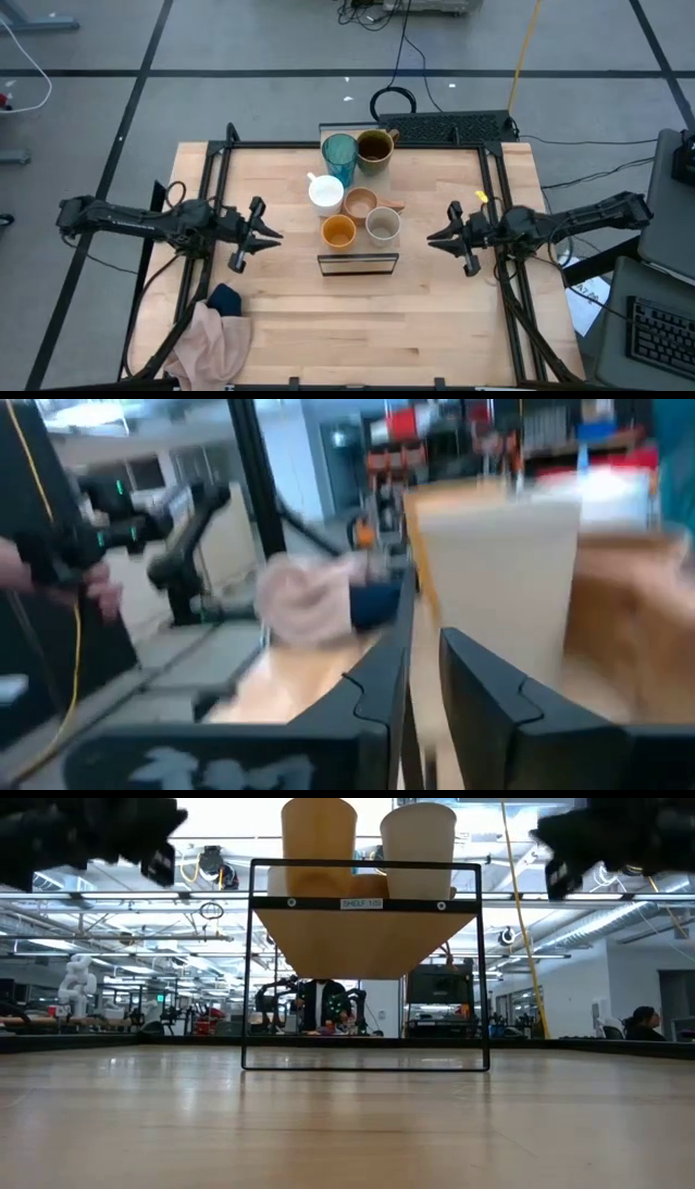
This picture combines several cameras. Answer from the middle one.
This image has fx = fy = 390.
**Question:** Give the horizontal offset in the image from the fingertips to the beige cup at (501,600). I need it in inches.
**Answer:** 1.8 in to the right, more or less.

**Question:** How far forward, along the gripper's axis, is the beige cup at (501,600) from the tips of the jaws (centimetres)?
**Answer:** That'd be 7.1 cm.

